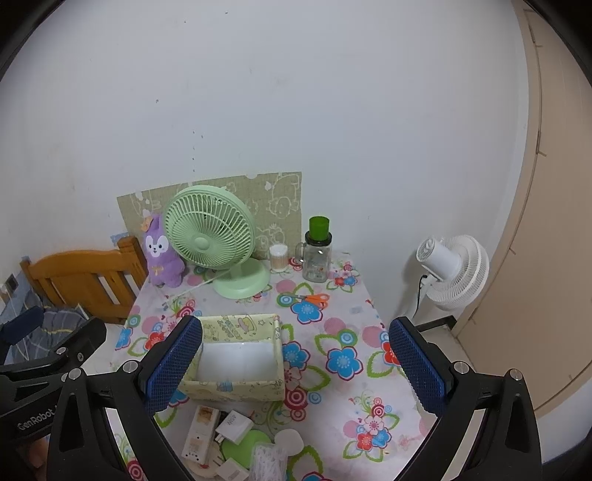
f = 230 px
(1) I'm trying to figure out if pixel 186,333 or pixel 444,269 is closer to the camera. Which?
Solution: pixel 186,333
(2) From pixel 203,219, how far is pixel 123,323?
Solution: 850 mm
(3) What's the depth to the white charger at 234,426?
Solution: 304 mm
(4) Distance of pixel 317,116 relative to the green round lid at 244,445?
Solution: 756 mm
